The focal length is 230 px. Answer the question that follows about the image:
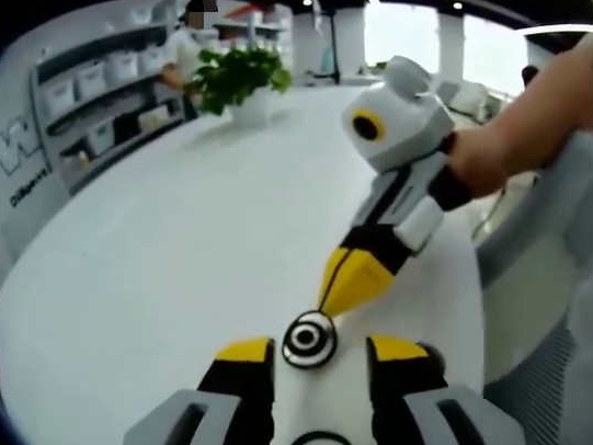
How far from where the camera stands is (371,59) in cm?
377.7

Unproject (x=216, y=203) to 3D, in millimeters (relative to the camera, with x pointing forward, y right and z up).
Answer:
(360, -129, 31)

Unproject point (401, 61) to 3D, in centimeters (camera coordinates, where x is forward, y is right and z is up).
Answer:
(12.7, 7.3, 11.8)

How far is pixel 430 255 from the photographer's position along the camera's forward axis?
0.220m

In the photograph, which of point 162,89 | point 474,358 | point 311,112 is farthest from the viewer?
point 162,89

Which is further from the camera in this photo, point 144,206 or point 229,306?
point 144,206

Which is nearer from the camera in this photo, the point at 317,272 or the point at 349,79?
the point at 317,272

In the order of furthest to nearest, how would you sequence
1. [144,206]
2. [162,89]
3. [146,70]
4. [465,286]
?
[162,89]
[146,70]
[144,206]
[465,286]

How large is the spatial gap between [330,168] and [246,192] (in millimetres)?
154

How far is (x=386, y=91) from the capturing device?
0.454 feet

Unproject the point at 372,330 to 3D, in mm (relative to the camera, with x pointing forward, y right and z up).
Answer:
(170, 61, -89)

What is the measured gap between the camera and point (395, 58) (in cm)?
13.1

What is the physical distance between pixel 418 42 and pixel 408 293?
17.205 feet

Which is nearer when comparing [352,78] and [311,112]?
[311,112]

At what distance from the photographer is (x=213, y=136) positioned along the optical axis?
28.39 inches

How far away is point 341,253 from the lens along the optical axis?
162mm

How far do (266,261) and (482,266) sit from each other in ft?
0.840

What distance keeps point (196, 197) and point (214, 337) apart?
0.270 m

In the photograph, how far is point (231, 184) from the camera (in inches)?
15.81

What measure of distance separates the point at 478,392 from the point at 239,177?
0.458 m

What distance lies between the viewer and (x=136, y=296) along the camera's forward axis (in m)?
0.224

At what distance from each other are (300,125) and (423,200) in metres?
0.607

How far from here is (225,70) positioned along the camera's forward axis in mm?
577
